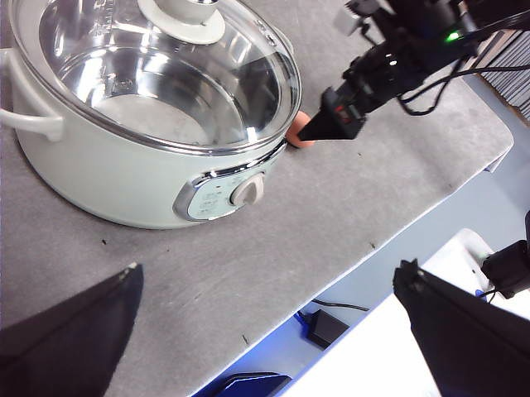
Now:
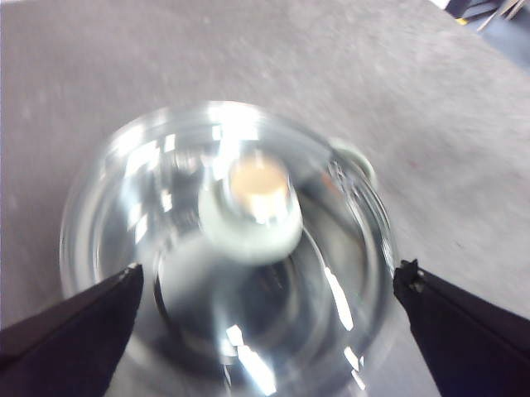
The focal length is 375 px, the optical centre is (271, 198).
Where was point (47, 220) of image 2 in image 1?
out of view
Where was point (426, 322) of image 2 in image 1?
on the gripper
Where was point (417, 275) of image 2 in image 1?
on the gripper
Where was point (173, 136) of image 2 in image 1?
out of view
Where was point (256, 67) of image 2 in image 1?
out of view
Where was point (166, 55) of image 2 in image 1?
out of view
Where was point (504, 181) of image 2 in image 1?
[404, 120]
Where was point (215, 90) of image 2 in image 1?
out of view
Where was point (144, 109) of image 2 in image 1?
out of view
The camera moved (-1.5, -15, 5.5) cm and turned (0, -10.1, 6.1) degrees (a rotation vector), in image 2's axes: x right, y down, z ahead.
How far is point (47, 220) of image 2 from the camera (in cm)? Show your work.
Same point in image 1: out of view, so can't triangulate
Depth by eye ≈ 38.8 cm
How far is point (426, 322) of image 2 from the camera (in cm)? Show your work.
Same point in image 1: it moves with the camera, so can't triangulate
Depth by eye ≈ 11.3 cm
